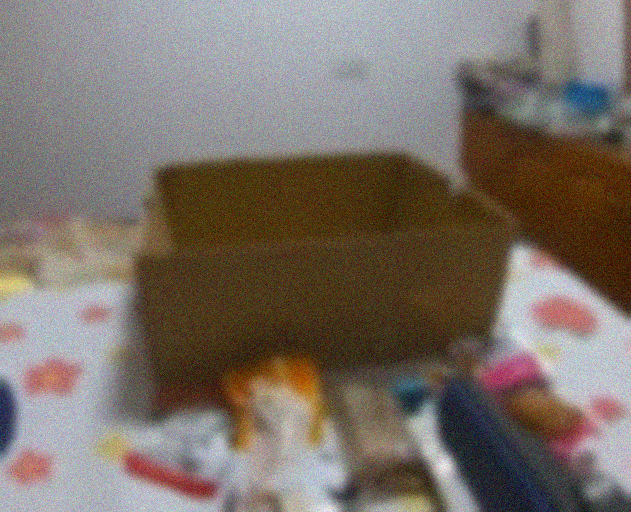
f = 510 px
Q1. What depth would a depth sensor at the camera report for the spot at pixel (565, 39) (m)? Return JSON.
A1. {"estimate_m": 1.9}

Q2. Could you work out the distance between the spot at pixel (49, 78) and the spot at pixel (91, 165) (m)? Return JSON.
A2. {"estimate_m": 0.4}

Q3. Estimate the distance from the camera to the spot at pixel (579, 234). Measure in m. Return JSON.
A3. {"estimate_m": 1.7}

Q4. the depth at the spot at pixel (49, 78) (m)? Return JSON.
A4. {"estimate_m": 1.9}

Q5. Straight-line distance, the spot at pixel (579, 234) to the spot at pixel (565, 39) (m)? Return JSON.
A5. {"estimate_m": 0.9}

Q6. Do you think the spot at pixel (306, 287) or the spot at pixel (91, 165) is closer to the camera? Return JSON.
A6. {"estimate": "spot at pixel (306, 287)"}

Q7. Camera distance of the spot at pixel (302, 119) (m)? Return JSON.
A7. {"estimate_m": 2.2}

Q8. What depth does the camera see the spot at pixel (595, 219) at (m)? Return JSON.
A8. {"estimate_m": 1.6}

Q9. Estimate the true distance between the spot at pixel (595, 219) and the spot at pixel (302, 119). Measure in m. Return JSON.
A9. {"estimate_m": 1.3}

